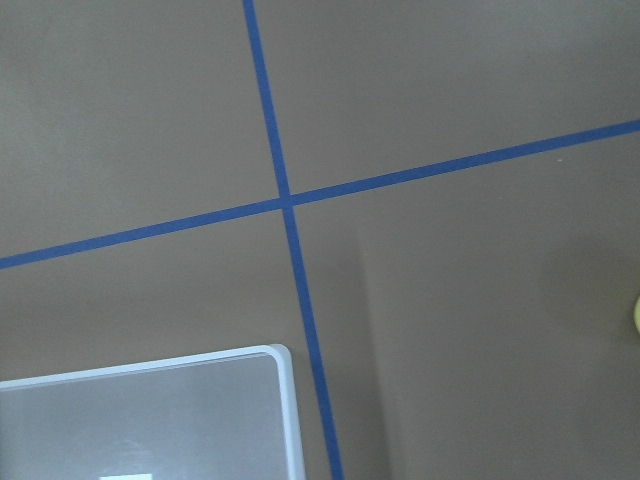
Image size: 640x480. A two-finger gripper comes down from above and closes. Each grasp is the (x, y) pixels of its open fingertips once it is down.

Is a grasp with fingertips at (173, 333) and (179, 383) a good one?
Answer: Yes

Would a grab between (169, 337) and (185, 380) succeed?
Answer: Yes

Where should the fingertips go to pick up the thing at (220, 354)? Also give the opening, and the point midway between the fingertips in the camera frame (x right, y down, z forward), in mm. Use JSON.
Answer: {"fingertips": [[185, 340], [187, 374]], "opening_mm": 29, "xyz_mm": [-115, 99, 398]}

